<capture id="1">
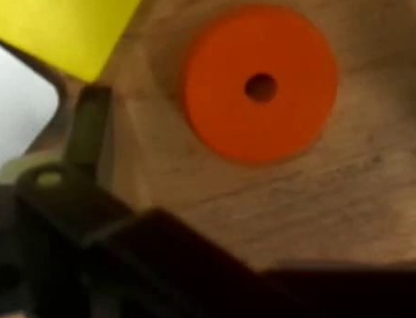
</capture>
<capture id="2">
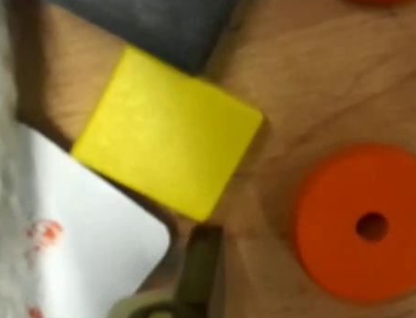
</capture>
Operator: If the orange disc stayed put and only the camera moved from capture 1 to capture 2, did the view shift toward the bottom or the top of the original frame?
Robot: The top.
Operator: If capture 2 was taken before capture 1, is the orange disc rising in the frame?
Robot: Yes.
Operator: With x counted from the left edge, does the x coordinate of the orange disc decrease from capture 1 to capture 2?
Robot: No.
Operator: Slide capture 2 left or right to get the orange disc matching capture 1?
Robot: Left.
